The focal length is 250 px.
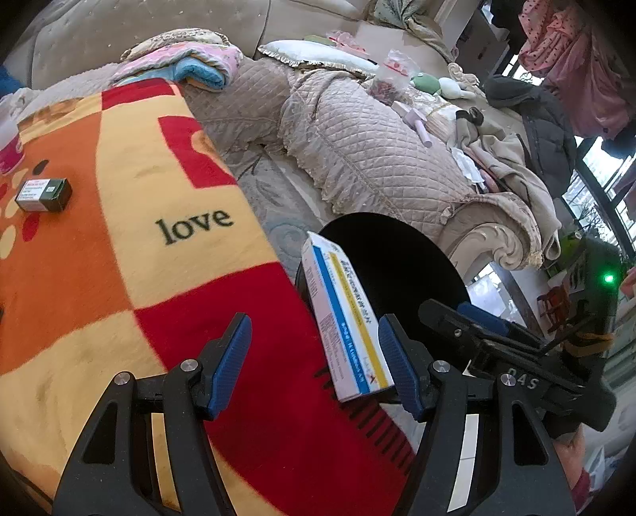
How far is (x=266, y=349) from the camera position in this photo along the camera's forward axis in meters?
0.133

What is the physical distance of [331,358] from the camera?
0.452 ft

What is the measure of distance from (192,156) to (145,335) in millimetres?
172

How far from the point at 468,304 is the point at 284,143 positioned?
3.378ft

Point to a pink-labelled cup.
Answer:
(8, 147)

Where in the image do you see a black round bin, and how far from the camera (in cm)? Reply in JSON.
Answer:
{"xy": [398, 270], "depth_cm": 30.6}

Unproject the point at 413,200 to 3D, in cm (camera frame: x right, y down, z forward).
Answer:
(27.1, -16.2, 61.8)

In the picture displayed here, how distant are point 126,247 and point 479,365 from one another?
8.85 inches

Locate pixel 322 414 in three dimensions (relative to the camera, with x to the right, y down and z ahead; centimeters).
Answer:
(0.5, 8.9, 12.0)

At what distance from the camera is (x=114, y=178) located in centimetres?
15.2

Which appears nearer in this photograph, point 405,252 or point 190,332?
point 190,332

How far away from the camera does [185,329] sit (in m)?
0.120

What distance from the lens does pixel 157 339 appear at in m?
0.109

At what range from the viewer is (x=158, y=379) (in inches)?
2.74

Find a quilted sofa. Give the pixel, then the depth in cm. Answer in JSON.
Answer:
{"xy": [358, 131], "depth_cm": 72.3}

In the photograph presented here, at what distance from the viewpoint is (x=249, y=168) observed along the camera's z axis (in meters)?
0.976

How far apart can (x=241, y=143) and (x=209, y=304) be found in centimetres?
104.9

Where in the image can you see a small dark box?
(44, 195)

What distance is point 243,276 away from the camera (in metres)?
0.155

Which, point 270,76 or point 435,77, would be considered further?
point 435,77

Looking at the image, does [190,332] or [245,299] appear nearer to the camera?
[190,332]
